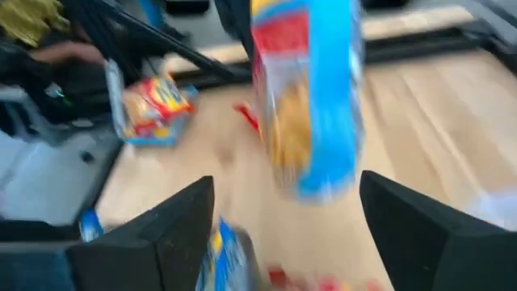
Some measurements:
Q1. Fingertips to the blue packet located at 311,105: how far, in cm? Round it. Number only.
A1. 4

